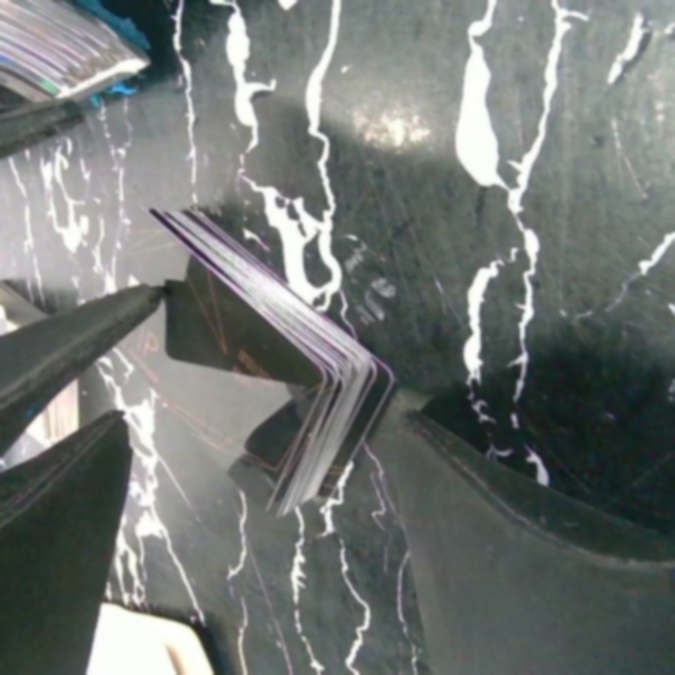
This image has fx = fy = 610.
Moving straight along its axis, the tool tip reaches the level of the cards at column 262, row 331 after 22 mm.
